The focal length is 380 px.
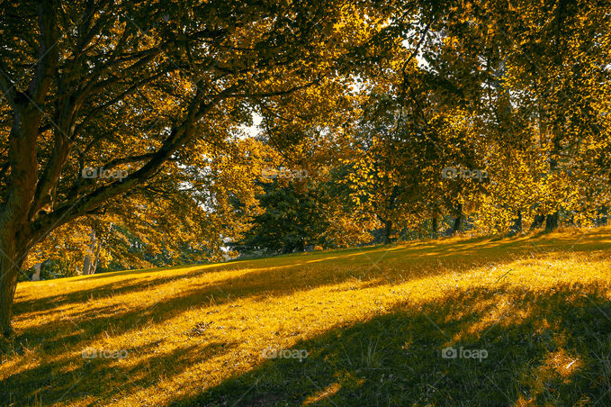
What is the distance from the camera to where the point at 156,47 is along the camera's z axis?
8.57 meters

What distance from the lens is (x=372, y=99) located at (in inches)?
301

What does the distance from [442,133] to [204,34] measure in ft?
19.8

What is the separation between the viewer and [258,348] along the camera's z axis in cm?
768

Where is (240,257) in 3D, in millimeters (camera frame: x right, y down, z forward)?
(-8710, 7099, 49380)

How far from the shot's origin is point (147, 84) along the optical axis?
12.3 meters

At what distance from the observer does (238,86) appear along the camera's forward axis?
9.86 m

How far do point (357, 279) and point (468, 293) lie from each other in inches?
201

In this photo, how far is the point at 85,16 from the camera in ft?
29.2

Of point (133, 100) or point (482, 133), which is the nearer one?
point (482, 133)

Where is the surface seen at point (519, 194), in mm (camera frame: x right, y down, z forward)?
(8627, -418, 16485)

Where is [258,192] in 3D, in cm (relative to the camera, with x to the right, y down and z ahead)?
(-238, -57, 1852)

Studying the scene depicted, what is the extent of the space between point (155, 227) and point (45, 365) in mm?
9512

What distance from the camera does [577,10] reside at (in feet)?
28.9

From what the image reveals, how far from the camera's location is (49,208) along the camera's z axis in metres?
12.5

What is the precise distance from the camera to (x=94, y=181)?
42.5 ft

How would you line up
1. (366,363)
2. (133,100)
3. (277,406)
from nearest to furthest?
(277,406), (366,363), (133,100)

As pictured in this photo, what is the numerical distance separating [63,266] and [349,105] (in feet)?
123

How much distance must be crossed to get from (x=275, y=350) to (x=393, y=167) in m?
4.27

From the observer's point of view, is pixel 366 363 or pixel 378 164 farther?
pixel 378 164

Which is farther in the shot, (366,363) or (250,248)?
(250,248)

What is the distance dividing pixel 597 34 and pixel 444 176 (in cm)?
781

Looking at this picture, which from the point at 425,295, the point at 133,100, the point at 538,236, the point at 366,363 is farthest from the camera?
the point at 538,236
